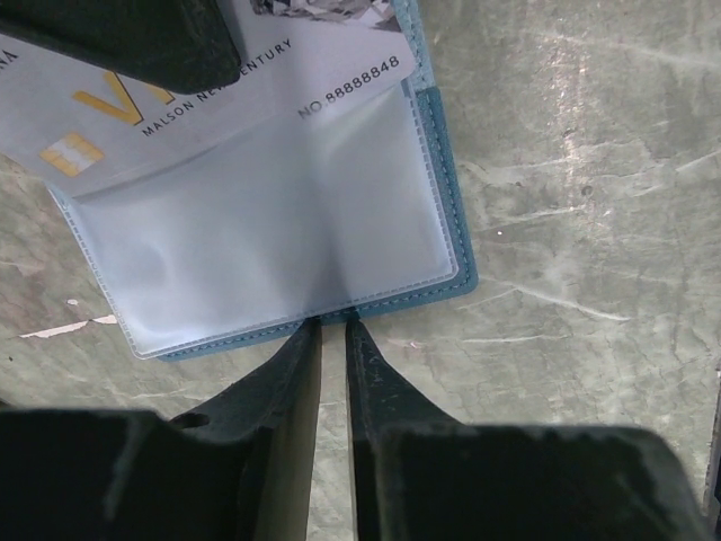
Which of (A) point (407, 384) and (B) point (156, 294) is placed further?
(B) point (156, 294)

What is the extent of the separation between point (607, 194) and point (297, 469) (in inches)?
4.05

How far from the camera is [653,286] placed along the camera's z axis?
0.467ft

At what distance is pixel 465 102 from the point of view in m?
0.117

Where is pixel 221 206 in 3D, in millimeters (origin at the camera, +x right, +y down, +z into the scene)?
(-34, -16, 119)

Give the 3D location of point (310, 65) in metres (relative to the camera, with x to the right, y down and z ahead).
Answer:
(-0.011, -0.043, 0.102)

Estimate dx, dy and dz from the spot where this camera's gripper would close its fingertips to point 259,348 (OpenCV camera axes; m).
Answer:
(-0.024, 0.007, 0.008)

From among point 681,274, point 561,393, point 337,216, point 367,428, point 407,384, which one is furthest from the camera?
point 561,393

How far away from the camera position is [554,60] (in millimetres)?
112

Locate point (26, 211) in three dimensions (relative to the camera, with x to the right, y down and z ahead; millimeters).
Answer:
(-93, -17, 133)

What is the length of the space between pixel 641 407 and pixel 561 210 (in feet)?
0.278

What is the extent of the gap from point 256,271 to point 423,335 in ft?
0.187

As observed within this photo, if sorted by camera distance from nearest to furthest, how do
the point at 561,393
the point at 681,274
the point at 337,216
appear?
the point at 337,216, the point at 681,274, the point at 561,393

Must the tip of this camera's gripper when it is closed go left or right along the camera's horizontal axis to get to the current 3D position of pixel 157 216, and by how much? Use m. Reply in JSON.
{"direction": "left", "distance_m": 0.043}

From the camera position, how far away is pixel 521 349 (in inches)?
6.11

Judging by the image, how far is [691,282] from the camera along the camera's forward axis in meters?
0.142

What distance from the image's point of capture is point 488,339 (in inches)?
6.04

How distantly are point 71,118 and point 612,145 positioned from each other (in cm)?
12.7

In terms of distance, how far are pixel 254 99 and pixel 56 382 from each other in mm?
127

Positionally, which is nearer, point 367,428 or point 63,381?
point 367,428

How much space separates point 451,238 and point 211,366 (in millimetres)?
90

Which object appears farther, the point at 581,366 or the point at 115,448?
the point at 581,366

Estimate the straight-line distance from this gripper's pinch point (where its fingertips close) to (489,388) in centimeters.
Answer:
5.8

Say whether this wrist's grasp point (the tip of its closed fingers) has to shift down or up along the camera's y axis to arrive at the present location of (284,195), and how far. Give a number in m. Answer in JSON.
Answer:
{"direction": "up", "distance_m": 0.036}

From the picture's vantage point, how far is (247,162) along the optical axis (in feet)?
0.373

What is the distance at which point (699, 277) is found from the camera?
0.462 ft

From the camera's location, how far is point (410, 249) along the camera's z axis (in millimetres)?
125
